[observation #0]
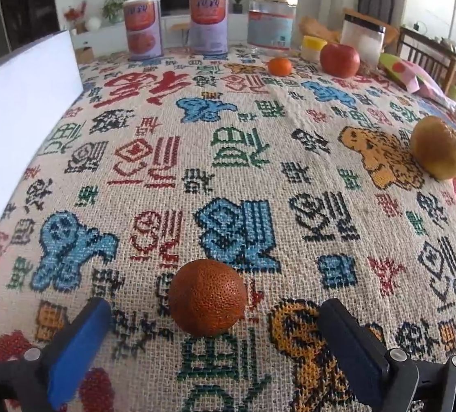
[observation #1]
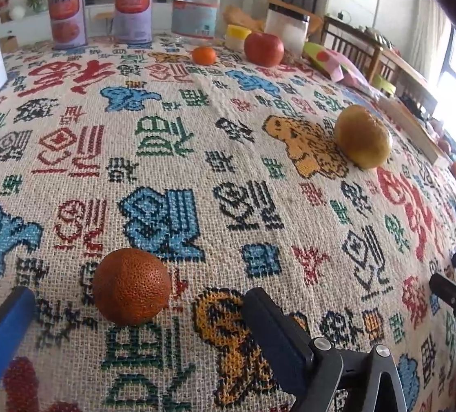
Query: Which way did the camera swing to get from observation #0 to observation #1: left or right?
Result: right
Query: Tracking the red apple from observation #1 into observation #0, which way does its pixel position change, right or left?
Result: right
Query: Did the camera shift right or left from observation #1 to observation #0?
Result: left
